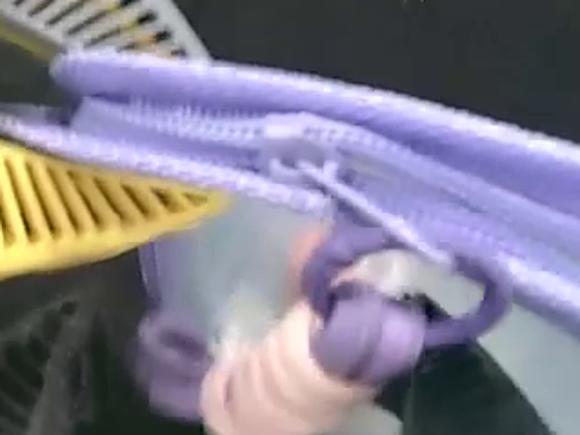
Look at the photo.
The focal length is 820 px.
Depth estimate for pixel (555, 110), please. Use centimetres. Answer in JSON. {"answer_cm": 36.0}
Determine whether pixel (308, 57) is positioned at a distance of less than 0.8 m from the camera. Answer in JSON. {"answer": true}
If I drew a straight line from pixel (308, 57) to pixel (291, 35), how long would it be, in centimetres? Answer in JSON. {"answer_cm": 1.1}
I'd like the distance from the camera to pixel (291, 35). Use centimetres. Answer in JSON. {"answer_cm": 33.6}
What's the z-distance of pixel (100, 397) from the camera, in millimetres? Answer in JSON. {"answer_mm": 277}
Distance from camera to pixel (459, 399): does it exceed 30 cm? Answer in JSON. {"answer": false}
